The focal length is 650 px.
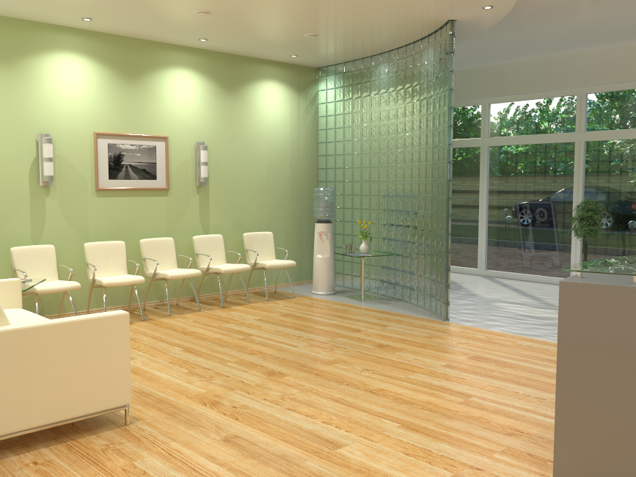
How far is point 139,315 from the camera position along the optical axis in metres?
7.68

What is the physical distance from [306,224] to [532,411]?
6037 mm

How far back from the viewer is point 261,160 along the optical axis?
944 centimetres

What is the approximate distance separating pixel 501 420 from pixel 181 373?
2558 mm

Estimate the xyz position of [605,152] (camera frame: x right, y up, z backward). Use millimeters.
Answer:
(4210, 1262, -9613)

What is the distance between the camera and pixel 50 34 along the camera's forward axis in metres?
7.26

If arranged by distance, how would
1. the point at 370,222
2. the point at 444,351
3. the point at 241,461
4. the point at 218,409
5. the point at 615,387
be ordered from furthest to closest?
the point at 370,222 > the point at 444,351 > the point at 218,409 > the point at 241,461 > the point at 615,387

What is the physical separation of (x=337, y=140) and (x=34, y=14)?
14.9ft

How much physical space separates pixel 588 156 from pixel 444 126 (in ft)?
11.6

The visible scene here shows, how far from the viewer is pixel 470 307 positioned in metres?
8.32

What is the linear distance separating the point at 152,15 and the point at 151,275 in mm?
3011

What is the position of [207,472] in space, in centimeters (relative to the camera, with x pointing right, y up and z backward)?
(-60, -127, -350)

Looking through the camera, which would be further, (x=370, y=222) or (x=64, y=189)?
(x=370, y=222)

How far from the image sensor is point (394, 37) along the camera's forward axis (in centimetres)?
798

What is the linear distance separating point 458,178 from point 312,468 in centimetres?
862

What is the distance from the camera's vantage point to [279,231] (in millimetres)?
9748

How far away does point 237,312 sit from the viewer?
26.0 ft

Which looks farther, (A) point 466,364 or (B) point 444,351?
(B) point 444,351

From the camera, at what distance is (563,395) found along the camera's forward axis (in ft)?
10.7

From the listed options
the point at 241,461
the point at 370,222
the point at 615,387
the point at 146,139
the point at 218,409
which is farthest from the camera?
the point at 370,222

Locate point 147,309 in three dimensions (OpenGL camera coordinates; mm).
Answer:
(-2137, -885, -8090)

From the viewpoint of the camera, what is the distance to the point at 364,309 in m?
8.14

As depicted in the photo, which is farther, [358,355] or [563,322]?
[358,355]
